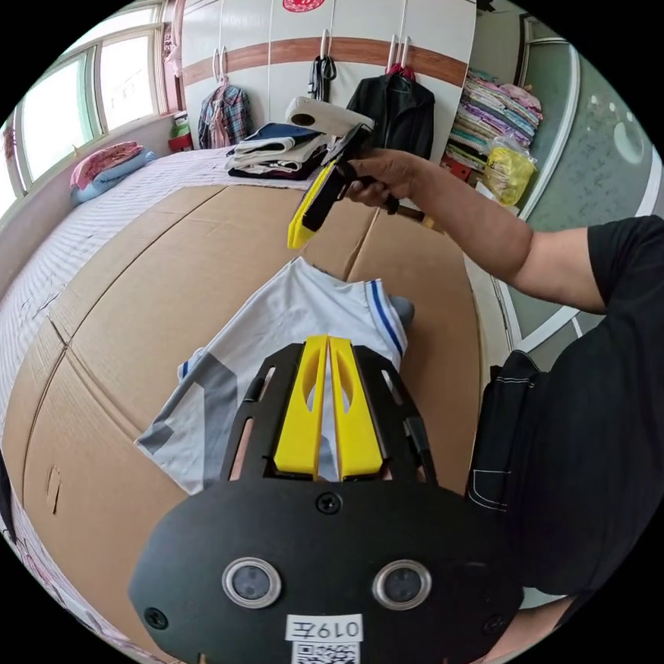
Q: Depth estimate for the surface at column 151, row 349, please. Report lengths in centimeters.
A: 35.3
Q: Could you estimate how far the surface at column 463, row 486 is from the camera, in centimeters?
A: 30.0
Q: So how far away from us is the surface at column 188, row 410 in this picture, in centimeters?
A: 30.9
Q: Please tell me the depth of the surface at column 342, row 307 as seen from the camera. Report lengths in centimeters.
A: 43.1
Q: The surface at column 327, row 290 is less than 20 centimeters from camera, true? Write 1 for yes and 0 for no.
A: 0
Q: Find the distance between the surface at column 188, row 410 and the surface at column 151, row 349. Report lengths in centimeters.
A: 17.0
